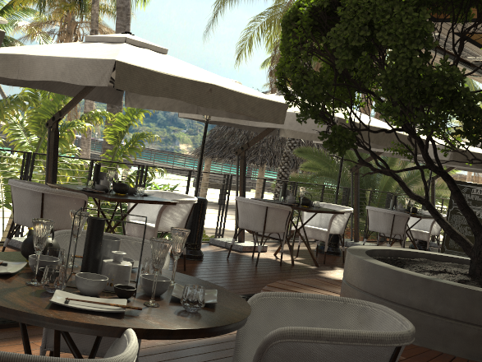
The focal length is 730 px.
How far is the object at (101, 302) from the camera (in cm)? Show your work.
Edge pixels: (51, 297), (141, 309)
Actual size ≈ 29.4 cm
Size in the image = sqrt((141 - 51)^2 + (309 - 297)^2) = 91 px
Depth = focal length * actual size / size in the image = 730 * 29.4 / 91 = 235.8 cm
